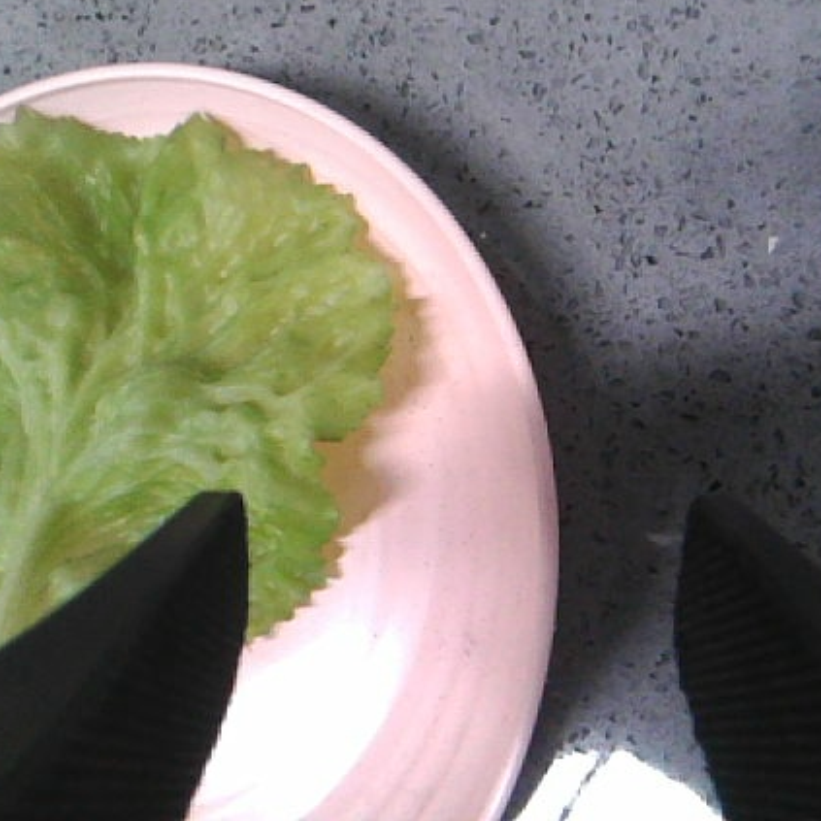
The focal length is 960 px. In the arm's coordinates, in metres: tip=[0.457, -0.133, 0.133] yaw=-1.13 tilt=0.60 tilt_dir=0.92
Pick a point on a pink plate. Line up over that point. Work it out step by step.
Pink plate: pixel (385, 705)
Going straight down, the gripper lands at: (550, 542)
Gap right in the picture ≈ -0.035 m
Gap up in the picture ≈ -0.032 m
Picture right, in the arm's axes = (cos(yaw), sin(yaw)) = (cos(-1.13), sin(-1.13)) = (0.427, -0.904)
Picture up, in the arm's axes = (-sin(yaw), cos(yaw)) = (0.904, 0.427)
Move = gap right * picture right + gap up * picture up = -0.035 * (0.427, -0.904) + (-0.032) * (0.904, 0.427) = (-0.044, 0.018) m
Target = tip + move = (0.457, -0.133) + (-0.044, 0.018) = (0.413, -0.115) m
Distance to move = sqrt((-0.044)^2 + 0.018^2) = 0.048 m
Lined up before the move (within 0.02 m)? 0.048 >= 0.02, so no
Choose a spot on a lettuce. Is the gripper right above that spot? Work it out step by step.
Lettuce: pixel (183, 297)
Going straight down, the gripper lands at: (550, 542)
Gap right in the picture ≈ -0.078 m
Gap up in the picture ≈ 0.047 m
Picture right, in the arm's axes = (cos(yaw), sin(yaw)) = (cos(-1.13), sin(-1.13)) = (0.427, -0.904)
Picture up, in the arm's axes = (-sin(yaw), cos(yaw)) = (0.904, 0.427)
Move = gap right * picture right + gap up * picture up = -0.078 * (0.427, -0.904) + 0.047 * (0.904, 0.427) = (0.009, 0.091) m
Target = tip + move = (0.457, -0.133) + (0.009, 0.091) = (0.466, -0.042) m
Distance to move = sqrt(0.009^2 + 0.091^2) = 0.091 m
Lined up (within 0.02 m)? 0.091 >= 0.02, so no
